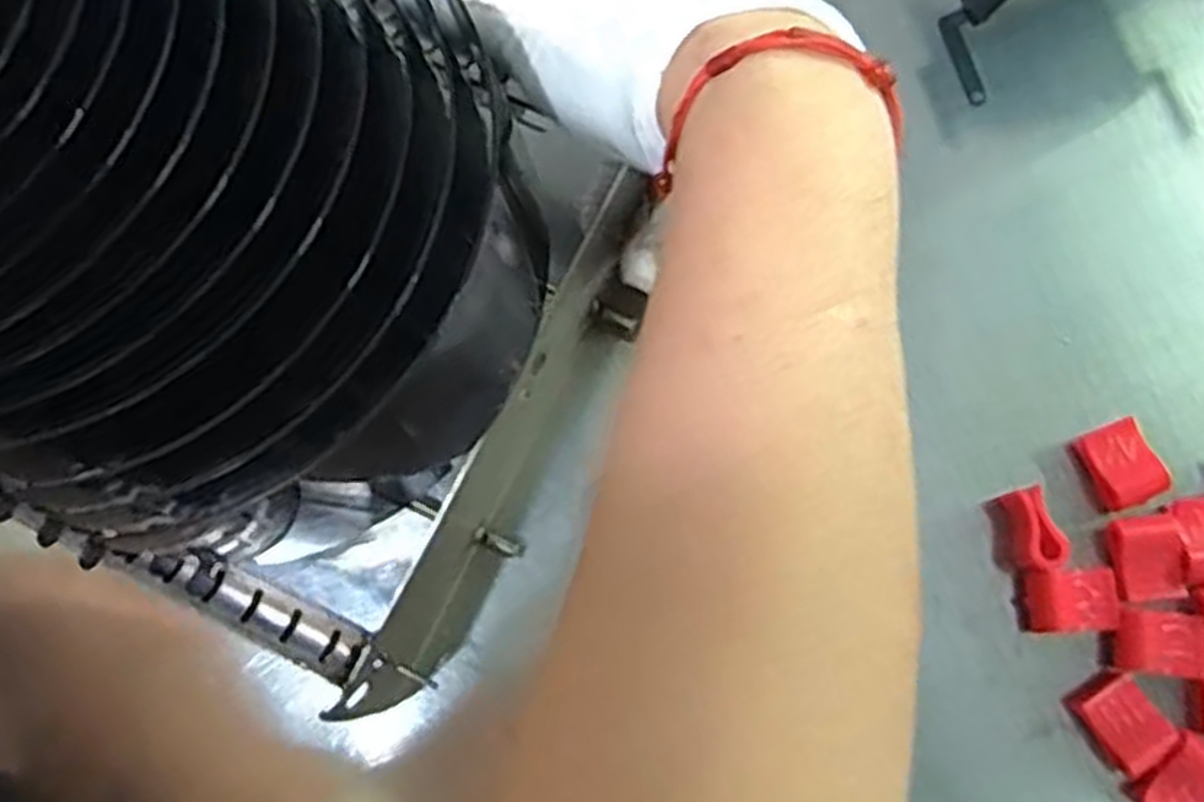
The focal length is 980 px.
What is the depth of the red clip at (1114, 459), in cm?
32.7
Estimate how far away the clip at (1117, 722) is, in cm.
31.1
